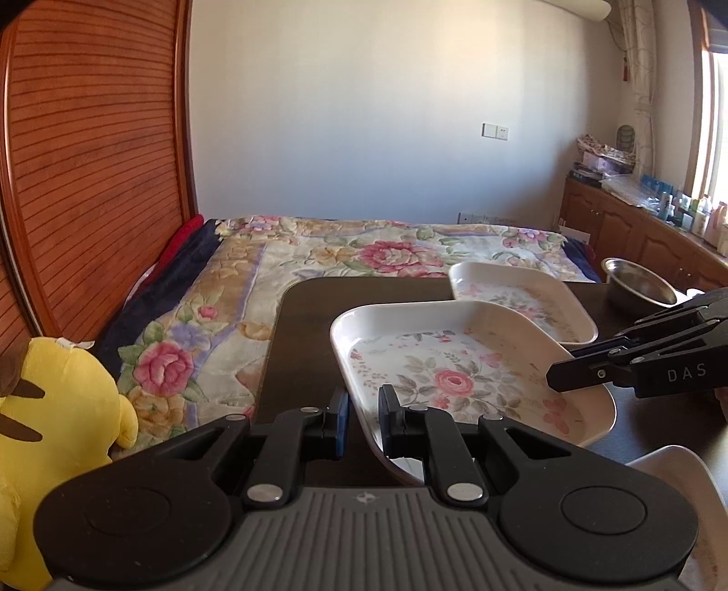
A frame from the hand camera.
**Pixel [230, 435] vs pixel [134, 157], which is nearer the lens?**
Pixel [230, 435]

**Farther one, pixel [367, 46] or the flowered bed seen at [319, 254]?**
Pixel [367, 46]

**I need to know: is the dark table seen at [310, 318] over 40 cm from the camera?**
Nope

